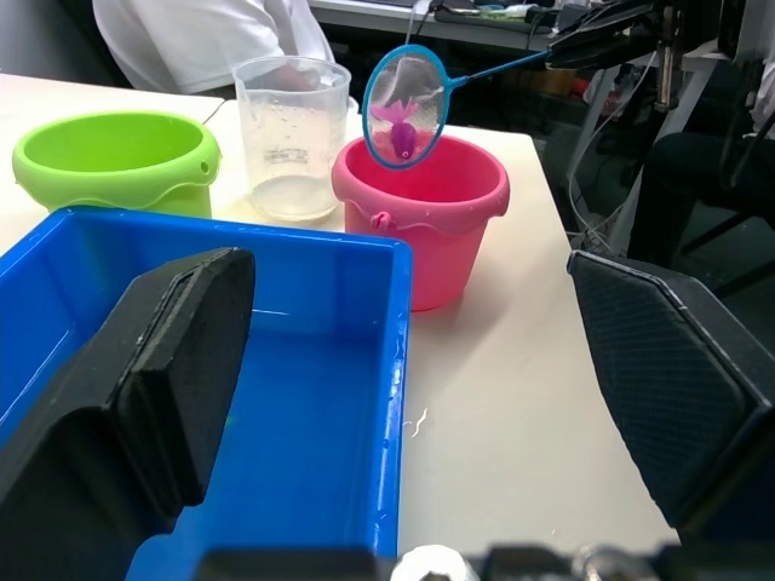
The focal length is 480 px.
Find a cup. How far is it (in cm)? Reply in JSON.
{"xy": [292, 97], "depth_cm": 34.2}
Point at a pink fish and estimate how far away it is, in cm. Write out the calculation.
Pixel: (396, 114)
Edge pixels: (393, 102), (398, 157)
Apparent size = √((398 − 393)² + (157 − 102)²) = 55 px
True size ≈ 3.4 cm
Distance = focal length × true size / apparent size = 480 × 3.4 / 55 = 29.7 cm
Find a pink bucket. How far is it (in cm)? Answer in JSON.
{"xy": [437, 205], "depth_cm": 26.2}
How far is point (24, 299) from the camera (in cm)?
22.5
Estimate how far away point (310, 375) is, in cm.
26.1
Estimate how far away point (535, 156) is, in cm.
54.0
